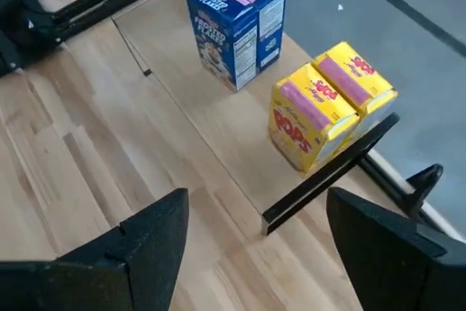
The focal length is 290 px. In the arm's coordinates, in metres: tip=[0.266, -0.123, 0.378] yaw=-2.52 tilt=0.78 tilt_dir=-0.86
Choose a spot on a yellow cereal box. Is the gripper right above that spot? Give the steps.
Yellow cereal box: pixel (313, 121)
Spot straight below the gripper: (262, 259)
Error right in the picture ≈ 0.047 m
Error up in the picture ≈ 0.099 m
Picture right, in the arm's axes = (cos(yaw), sin(yaw)) = (cos(-2.52), sin(-2.52)) = (-0.813, -0.582)
Picture up, in the arm's axes = (-sin(yaw), cos(yaw)) = (0.582, -0.813)
Move = error right × picture right + error up × picture up = 0.047 × (-0.813, -0.582) + 0.099 × (0.582, -0.813) = (0.019, -0.108) m
New position = tip + move = (0.266, -0.123) + (0.019, -0.108) = (0.285, -0.231) m
Distance to move = √(0.019² + (-0.108)²) = 0.110 m
Lined up (within 0.02 m)? 0.110 ≥ 0.02, so no
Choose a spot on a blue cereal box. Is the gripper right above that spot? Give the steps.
Blue cereal box: pixel (237, 13)
Spot straight below the gripper: (262, 259)
Error right in the picture ≈ -0.018 m
Error up in the picture ≈ 0.222 m
Picture right, in the arm's axes = (cos(yaw), sin(yaw)) = (cos(-2.52), sin(-2.52)) = (-0.813, -0.582)
Picture up, in the arm's axes = (-sin(yaw), cos(yaw)) = (0.582, -0.813)
Move = error right × picture right + error up × picture up = -0.018 × (-0.813, -0.582) + 0.222 × (0.582, -0.813) = (0.144, -0.170) m
New position = tip + move = (0.266, -0.123) + (0.144, -0.170) = (0.410, -0.293) m
Distance to move = √(0.144² + (-0.170)²) = 0.223 m
Lined up (within 0.02 m)? 0.223 ≥ 0.02, so no
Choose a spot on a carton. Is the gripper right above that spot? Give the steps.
Carton: pixel (351, 75)
Spot straight below the gripper: (262, 259)
Error right in the picture ≈ 0.084 m
Error up in the picture ≈ 0.140 m
Picture right, in the arm's axes = (cos(yaw), sin(yaw)) = (cos(-2.52), sin(-2.52)) = (-0.813, -0.582)
Picture up, in the arm's axes = (-sin(yaw), cos(yaw)) = (0.582, -0.813)
Move = error right × picture right + error up × picture up = 0.084 × (-0.813, -0.582) + 0.140 × (0.582, -0.813) = (0.013, -0.163) m
New position = tip + move = (0.266, -0.123) + (0.013, -0.163) = (0.279, -0.286) m
Distance to move = √(0.013² + (-0.163)²) = 0.164 m
Lined up (within 0.02 m)? 0.164 ≥ 0.02, so no
